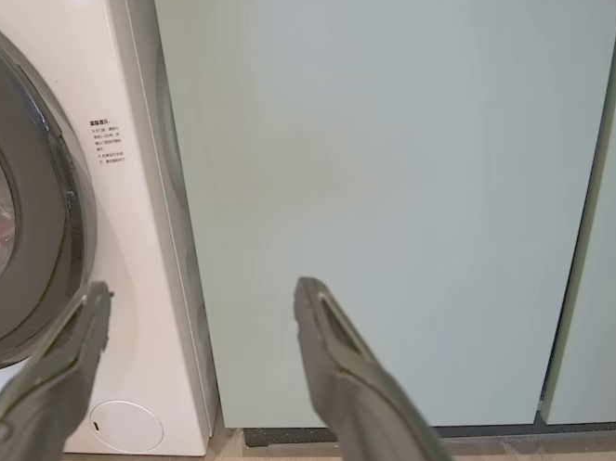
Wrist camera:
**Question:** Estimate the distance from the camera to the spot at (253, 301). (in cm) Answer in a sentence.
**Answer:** The picture puts the spot at (253, 301) at a depth of 55.2 cm.

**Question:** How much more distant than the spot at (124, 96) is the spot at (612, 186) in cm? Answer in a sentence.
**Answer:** The depth gap between the spot at (124, 96) and the farther spot at (612, 186) is 10.9 cm.

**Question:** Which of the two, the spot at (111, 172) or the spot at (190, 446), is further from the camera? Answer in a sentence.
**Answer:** From the camera's viewpoint, the farther of the spot at (111, 172) and the spot at (190, 446) is the spot at (190, 446).

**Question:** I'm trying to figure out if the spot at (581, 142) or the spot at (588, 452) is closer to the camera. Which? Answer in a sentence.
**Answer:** Between the spot at (581, 142) and the spot at (588, 452), the one closer to the camera is the spot at (581, 142).

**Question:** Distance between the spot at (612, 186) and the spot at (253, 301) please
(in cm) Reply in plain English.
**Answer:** Straight-line distance, the spot at (612, 186) to the spot at (253, 301): 39.3 cm.

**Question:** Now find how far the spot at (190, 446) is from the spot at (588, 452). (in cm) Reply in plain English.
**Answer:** Straight-line distance, the spot at (588, 452) to the spot at (190, 446): 56.6 cm.

